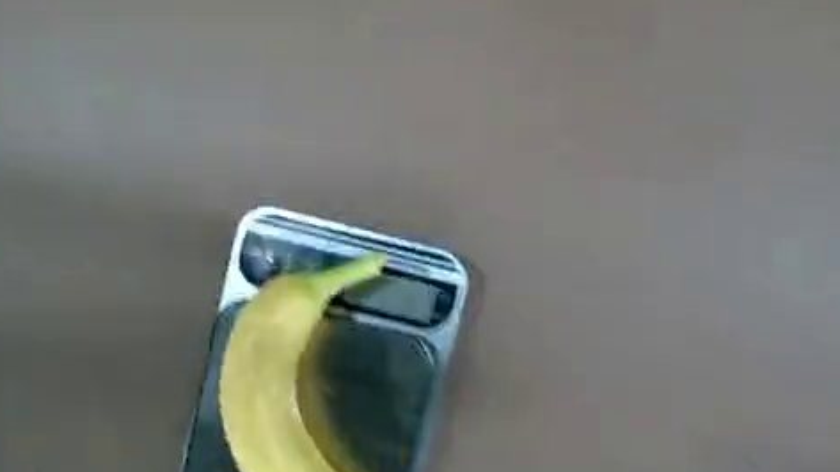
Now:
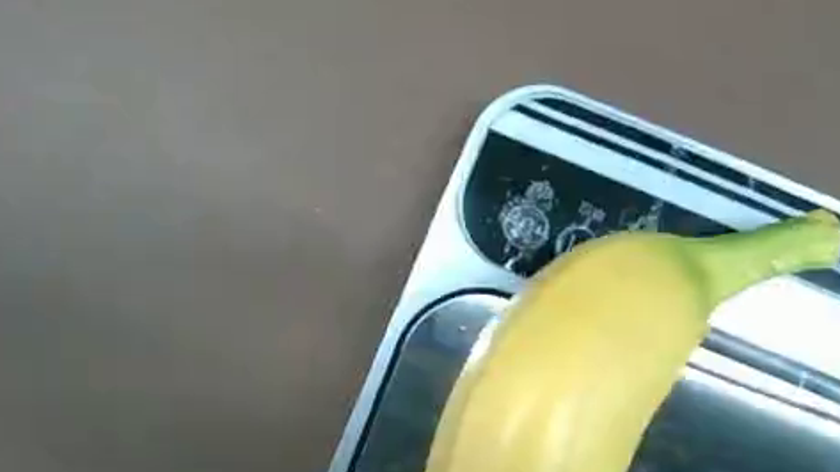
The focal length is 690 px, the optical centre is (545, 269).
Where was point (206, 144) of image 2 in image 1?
[130, 246]
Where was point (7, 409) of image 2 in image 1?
[68, 371]
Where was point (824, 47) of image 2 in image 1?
[405, 157]
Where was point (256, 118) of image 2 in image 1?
[149, 231]
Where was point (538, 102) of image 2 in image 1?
[265, 216]
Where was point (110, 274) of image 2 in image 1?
[100, 308]
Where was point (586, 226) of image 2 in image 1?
[286, 264]
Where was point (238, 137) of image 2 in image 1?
[143, 241]
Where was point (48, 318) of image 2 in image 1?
[77, 331]
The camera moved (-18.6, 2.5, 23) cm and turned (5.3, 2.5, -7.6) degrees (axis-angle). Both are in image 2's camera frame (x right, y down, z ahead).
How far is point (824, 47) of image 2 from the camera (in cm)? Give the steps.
In image 1: (405, 157)
Lens distortion: small
Without the rotation = (405, 157) rotated by (-5.3, -2.5, 7.6) degrees = (387, 201)
Shift in x = 387 − 824 = -437 px
Pixels from centre = 387 − 545 = -158 px
Depth = (focal length × move right − pixels from centre × move ahead) / shift = (690 × (-18.6) − (-158) × 23) / (-437) = (-12834 − (-3634)) / (-437) = -9200 / (-437) = 21.1 cm
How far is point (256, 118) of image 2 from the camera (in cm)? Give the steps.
In image 1: (149, 231)
Lens distortion: small
Without the rotation = (149, 231) rotated by (-5.3, -2.5, 7.6) degrees = (114, 239)
Shift in x = 114 − 256 = -142 px
Pixels from centre = 114 − 545 = -431 px
Depth = (focal length × move right − pixels from centre × move ahead) / shift = (690 × (-18.6) − (-431) × 23) / (-142) = (-12834 − (-9913)) / (-142) = -2921 / (-142) = 20.6 cm
